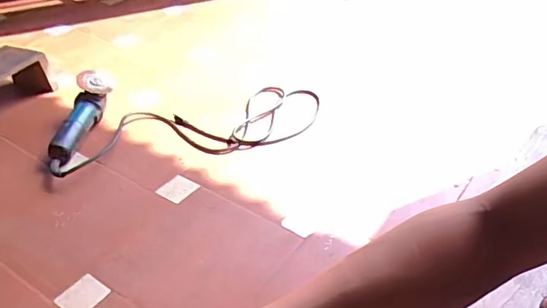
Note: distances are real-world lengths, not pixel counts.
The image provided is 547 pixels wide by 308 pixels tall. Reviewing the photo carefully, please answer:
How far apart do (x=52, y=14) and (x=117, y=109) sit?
104.7 centimetres

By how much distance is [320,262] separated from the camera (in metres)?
0.887

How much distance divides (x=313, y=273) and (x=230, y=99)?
0.764 m

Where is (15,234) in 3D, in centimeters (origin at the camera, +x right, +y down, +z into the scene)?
(-53.2, 17.2, 101.6)

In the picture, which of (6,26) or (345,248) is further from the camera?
(6,26)

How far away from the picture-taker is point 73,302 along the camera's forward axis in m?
0.866

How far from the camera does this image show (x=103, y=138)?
124.4 cm

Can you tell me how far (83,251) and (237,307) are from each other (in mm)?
369

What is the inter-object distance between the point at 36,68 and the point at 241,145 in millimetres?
652

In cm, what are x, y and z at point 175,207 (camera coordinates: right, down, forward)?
(-21.6, 12.2, 104.9)

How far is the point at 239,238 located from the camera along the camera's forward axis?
94.0 centimetres

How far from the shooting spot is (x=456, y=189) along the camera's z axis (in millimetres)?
1017

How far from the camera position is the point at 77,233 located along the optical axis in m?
1.007

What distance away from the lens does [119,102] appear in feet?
4.272

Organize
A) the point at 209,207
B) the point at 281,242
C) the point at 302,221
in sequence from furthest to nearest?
the point at 302,221, the point at 209,207, the point at 281,242

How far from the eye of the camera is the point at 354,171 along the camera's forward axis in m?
1.348

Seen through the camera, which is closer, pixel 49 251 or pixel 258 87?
pixel 49 251

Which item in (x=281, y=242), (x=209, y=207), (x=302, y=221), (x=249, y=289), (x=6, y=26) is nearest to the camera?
(x=249, y=289)

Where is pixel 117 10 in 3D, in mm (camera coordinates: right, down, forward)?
(-651, -603, 2095)

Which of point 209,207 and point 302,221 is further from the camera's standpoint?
point 302,221

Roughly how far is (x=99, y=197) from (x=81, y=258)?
0.571ft

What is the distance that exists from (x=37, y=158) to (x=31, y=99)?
0.315 m

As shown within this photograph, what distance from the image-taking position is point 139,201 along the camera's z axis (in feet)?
3.540
